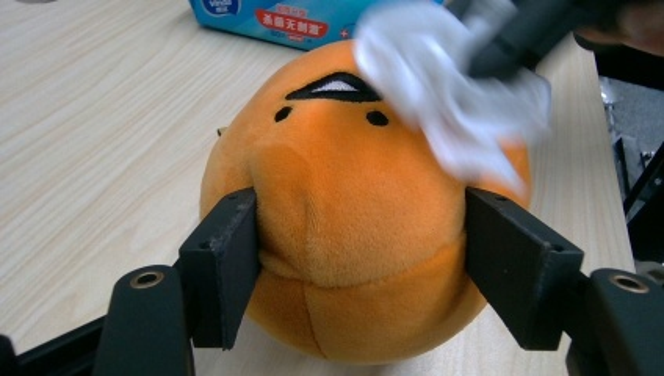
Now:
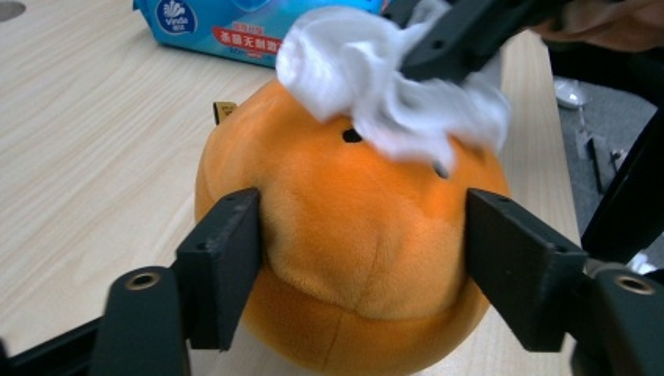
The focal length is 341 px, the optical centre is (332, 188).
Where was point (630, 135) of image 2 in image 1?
[661, 136]
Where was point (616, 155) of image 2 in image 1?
[646, 157]
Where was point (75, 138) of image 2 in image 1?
[125, 114]
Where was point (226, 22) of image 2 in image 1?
[270, 5]
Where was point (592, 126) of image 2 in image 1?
[622, 125]
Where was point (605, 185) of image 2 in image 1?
[631, 187]
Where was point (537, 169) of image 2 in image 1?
[581, 162]
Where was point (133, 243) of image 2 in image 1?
[184, 216]
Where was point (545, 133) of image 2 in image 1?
[589, 126]
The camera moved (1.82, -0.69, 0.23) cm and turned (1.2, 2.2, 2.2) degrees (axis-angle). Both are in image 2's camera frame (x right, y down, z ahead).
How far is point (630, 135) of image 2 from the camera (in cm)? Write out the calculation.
In image 1: (661, 136)
Lens distortion: small
Without the rotation = (661, 136) rotated by (-1.2, -2.2, -2.2) degrees = (634, 133)
Disparity in x = 634 - 630 = 4 px, too small to triangulate
Depth by eye ~ 130.6 cm
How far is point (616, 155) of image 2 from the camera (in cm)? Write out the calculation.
In image 1: (646, 157)
Lens distortion: small
Without the rotation = (646, 157) rotated by (-1.2, -2.2, -2.2) degrees = (621, 154)
Disparity in x = 621 - 616 = 5 px, too small to triangulate
Depth by eye ~ 121.2 cm
